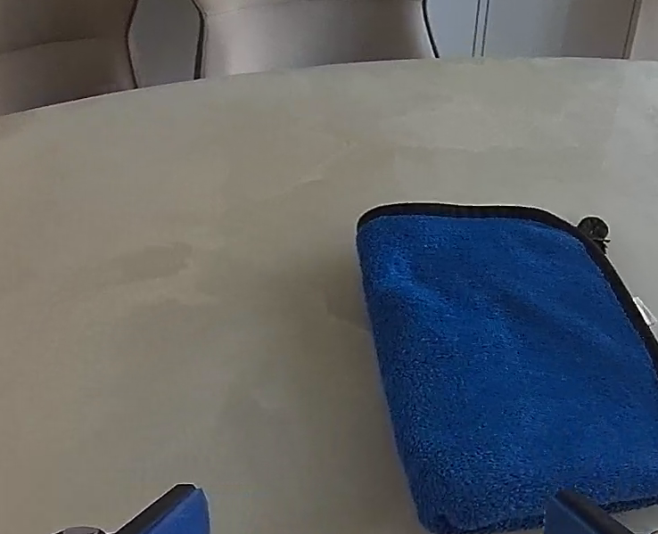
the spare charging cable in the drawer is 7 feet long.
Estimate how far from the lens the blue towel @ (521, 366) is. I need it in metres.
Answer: The blue towel @ (521, 366) sits about 0.277 m away.
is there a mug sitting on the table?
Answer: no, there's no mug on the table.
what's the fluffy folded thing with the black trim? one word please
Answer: towel
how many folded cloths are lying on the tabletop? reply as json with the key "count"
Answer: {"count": 1}
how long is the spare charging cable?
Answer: 7 feet
